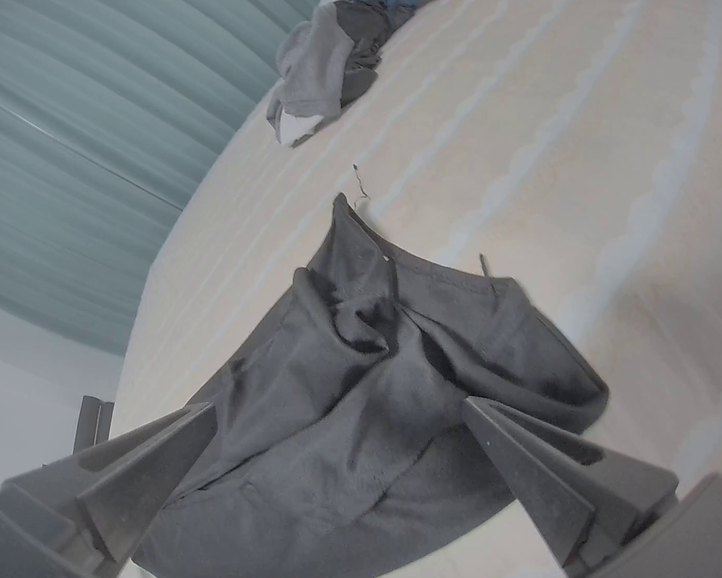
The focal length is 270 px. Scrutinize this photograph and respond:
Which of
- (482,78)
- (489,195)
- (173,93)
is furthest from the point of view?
(173,93)

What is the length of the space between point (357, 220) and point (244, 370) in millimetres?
170

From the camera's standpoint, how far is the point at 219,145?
122.1cm

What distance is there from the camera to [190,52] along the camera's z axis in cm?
84.0

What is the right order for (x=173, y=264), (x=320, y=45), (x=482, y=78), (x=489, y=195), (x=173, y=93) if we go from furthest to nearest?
(x=173, y=93)
(x=173, y=264)
(x=320, y=45)
(x=482, y=78)
(x=489, y=195)

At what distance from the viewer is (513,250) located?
132mm

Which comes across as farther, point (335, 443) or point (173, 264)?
point (173, 264)

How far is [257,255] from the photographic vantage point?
0.321m

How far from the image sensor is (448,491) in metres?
0.097

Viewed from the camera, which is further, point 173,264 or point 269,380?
point 173,264

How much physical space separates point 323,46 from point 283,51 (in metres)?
0.100

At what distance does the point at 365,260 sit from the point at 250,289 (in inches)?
6.95

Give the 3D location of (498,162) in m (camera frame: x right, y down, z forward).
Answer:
(0.091, -0.079, 0.155)

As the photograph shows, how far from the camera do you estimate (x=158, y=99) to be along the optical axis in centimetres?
91.4

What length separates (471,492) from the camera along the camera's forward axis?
9.1cm

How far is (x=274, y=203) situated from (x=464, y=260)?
291mm

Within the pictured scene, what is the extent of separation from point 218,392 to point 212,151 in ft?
4.764

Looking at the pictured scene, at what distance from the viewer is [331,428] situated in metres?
0.137

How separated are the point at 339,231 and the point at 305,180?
6.05 inches

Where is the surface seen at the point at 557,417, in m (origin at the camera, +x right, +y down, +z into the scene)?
(0.071, 0.046, 0.081)

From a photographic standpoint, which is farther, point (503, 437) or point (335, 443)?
point (335, 443)

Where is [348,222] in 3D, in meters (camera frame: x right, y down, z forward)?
(-0.009, -0.050, 0.199)

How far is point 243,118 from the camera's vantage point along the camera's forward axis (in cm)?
118.4
